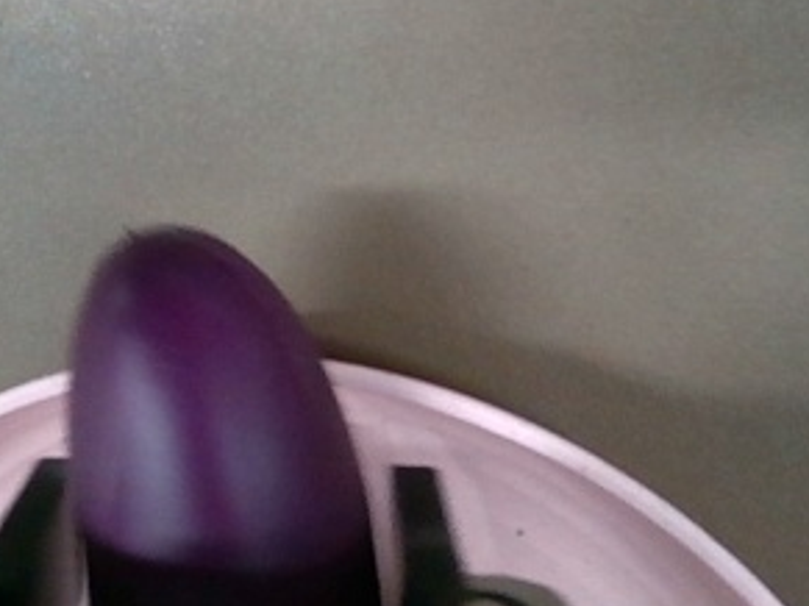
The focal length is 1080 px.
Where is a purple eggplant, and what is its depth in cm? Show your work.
Pixel: (215, 471)
Endpoints: (85, 536), (364, 507)
Size in the image = sqrt((364 - 85)^2 + (536 - 507)^2) = 281 px
True size: about 3.4 cm
Distance from the camera = focal length * true size / size in the image = 1080 * 3.4 / 281 = 13.1 cm
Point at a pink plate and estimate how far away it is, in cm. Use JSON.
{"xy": [543, 512], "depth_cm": 16.5}
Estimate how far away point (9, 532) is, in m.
0.14
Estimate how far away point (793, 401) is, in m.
0.16
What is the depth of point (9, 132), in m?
0.19
